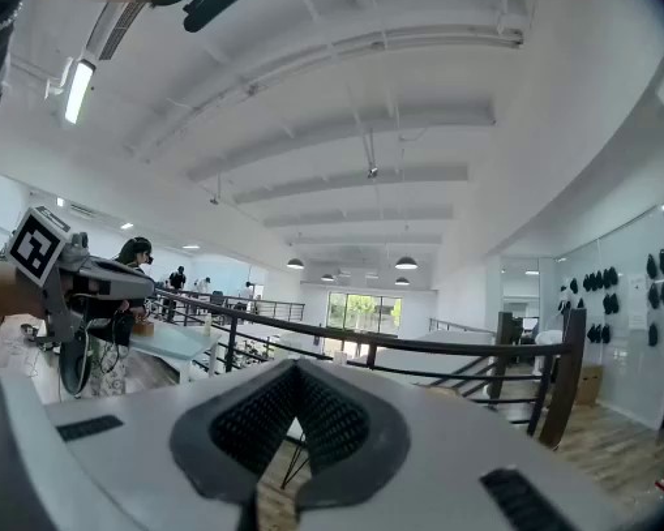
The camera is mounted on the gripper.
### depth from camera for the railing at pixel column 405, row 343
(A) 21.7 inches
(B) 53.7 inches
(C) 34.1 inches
(B) 53.7 inches

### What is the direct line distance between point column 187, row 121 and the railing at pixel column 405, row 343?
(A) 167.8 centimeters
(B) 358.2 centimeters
(B) 358.2 centimeters

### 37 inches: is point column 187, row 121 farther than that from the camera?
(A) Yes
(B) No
(A) Yes

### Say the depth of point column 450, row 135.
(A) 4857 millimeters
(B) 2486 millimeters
(B) 2486 millimeters

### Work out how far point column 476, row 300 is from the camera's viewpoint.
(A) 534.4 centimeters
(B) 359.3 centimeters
(B) 359.3 centimeters

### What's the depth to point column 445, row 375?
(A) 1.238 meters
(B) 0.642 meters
(A) 1.238 meters

